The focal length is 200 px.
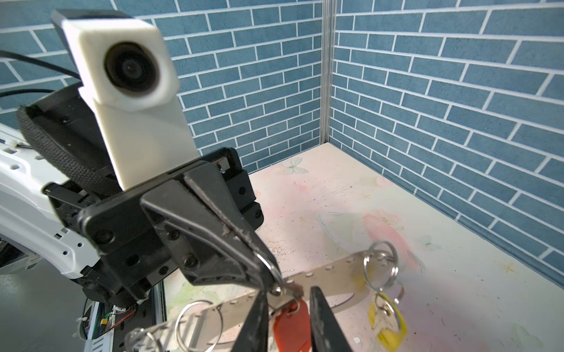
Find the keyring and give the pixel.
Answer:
(367, 271)

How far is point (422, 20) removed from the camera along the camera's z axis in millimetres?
463

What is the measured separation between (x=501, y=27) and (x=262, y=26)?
54.0 cm

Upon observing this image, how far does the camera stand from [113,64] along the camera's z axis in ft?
0.26

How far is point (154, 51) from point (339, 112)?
0.80 m

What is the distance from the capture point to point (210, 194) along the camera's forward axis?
10.8 cm

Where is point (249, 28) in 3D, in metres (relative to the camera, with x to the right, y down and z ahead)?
(-0.107, -0.419, 0.572)

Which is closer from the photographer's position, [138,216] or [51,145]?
[138,216]

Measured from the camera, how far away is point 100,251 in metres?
0.10

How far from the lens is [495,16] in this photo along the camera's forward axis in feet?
1.21

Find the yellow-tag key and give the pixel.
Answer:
[389,326]

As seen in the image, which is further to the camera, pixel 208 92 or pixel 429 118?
pixel 208 92

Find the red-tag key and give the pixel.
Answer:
(291, 329)

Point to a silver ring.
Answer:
[270, 264]

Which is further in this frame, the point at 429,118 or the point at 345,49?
the point at 345,49

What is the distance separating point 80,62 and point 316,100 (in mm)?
820

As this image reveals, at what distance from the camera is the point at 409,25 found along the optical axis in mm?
487

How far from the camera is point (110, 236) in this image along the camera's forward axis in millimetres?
99

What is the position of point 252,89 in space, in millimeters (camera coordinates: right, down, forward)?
(-113, -295, 662)

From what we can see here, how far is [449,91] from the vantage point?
1.525 ft

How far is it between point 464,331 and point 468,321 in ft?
0.08
